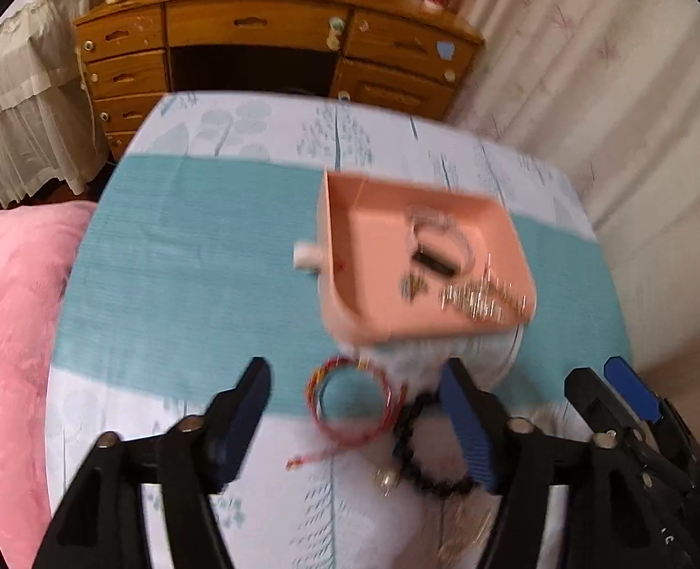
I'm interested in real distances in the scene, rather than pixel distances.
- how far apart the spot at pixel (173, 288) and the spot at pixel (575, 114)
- 67.3 cm
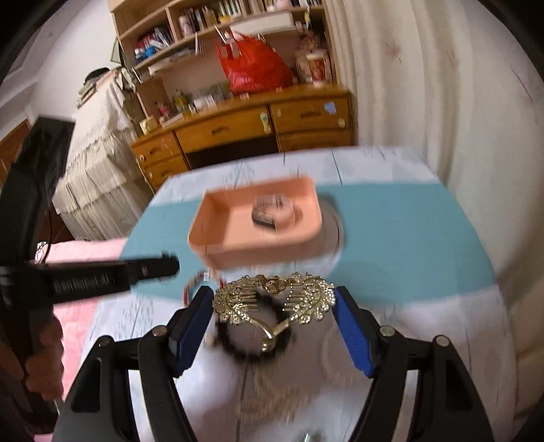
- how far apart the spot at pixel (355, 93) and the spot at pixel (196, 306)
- 88.9 cm
